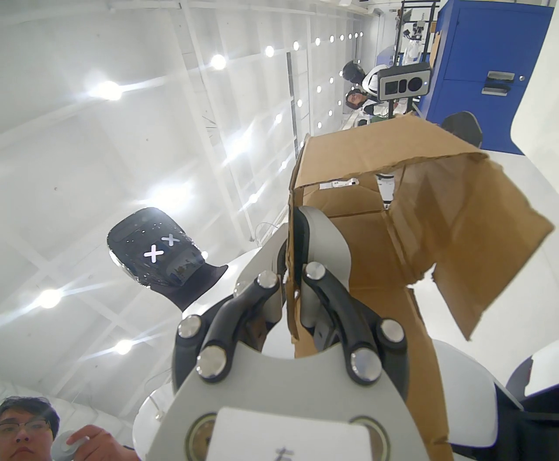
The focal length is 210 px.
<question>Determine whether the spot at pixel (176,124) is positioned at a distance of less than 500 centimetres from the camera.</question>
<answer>Yes.</answer>
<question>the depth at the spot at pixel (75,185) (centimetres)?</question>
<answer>260.7 centimetres.</answer>
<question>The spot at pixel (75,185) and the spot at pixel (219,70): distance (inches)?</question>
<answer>123.4 inches.</answer>
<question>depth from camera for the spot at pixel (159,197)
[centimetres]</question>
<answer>341.3 centimetres.</answer>
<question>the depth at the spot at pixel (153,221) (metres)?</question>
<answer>0.508 metres.</answer>
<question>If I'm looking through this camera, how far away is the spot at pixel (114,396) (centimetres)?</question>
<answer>304.8 centimetres.</answer>
